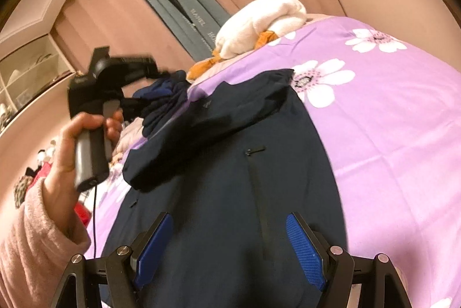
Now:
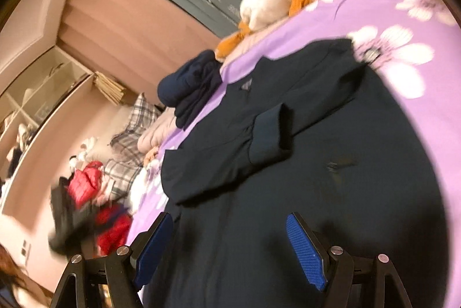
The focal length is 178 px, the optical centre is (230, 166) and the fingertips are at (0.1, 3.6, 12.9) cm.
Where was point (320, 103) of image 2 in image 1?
[250, 115]
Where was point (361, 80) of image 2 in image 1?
[285, 98]
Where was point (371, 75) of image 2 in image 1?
[291, 94]
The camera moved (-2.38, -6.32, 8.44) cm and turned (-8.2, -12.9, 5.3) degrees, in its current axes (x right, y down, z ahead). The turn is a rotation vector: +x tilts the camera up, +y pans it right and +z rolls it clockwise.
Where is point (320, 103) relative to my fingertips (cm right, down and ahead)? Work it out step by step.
Match in image 1: (250, 115)
Lens distortion: too large to triangulate
Depth ≈ 20.4 cm
Right of the camera ≈ 11.8 cm
Down from the camera ≈ -8.3 cm
From the fingertips = (right, down, depth) - fingertips = (11.8, -8.3, 20.4) - (0.1, 3.6, 12.9) = (11.7, -11.9, 7.5) cm
If I closed now, would that point be between the fingertips? no
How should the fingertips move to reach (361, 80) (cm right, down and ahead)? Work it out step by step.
Match in image 1: (285, 98)
Lens distortion: too large to triangulate
Depth ≈ 16.1 cm
Right of the camera ≈ 16.6 cm
Down from the camera ≈ -10.9 cm
From the fingertips = (right, down, depth) - fingertips = (16.6, -10.9, 16.1) - (0.1, 3.6, 12.9) = (16.5, -14.5, 3.2) cm
If I closed now, would that point be between the fingertips? no
